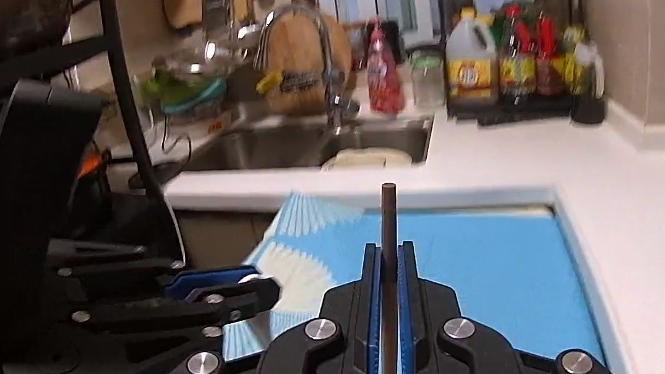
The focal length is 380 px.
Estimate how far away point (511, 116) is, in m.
0.932
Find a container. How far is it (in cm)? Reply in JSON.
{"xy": [472, 55], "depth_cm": 93.1}
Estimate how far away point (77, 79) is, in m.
0.775
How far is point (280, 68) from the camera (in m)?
1.001
